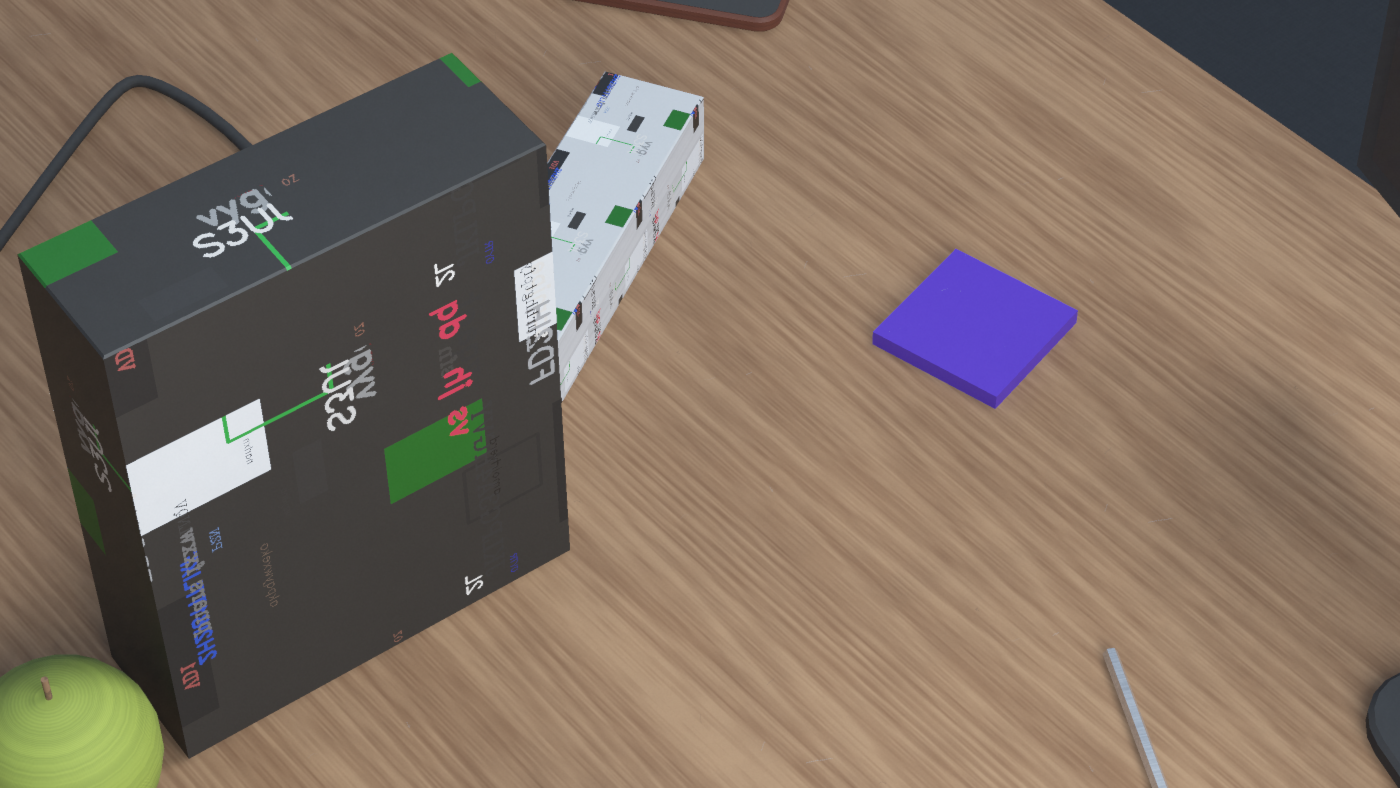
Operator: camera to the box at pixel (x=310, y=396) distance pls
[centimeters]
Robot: ~106.0 cm
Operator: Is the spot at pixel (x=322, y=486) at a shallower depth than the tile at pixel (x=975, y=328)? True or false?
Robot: true
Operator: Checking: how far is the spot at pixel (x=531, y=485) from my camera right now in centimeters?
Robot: ~116.9 cm
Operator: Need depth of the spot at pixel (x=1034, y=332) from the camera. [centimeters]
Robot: ~127.8 cm
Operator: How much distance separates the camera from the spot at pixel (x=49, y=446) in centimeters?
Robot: ~125.0 cm
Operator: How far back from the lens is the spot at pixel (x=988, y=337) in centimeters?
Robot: ~127.6 cm
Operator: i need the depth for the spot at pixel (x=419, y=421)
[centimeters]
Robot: ~110.5 cm
